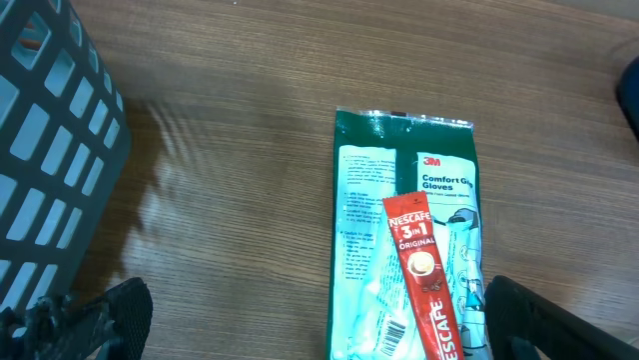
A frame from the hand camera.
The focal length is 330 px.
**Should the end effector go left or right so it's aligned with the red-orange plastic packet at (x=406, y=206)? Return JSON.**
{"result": "right"}

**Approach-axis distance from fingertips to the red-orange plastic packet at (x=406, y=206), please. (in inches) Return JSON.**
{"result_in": 5}

